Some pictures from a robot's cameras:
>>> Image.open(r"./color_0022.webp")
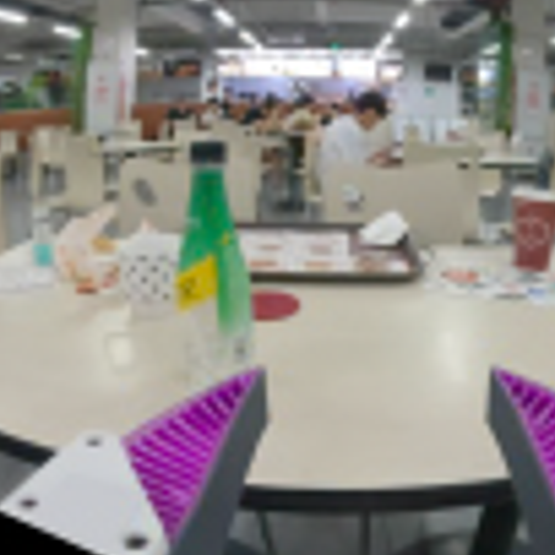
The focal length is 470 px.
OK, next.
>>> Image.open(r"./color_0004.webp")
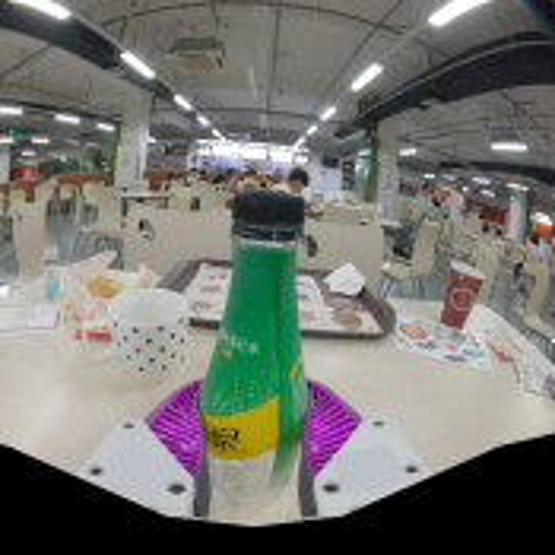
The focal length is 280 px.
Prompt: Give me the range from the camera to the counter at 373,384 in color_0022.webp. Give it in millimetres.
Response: 421

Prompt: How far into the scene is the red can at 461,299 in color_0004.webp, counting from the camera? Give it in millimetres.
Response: 476

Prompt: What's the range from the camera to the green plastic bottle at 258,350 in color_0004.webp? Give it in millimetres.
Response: 90

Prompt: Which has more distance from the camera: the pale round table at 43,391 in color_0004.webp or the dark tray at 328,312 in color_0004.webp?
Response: dark tray

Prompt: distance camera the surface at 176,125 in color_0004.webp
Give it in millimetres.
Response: 6208

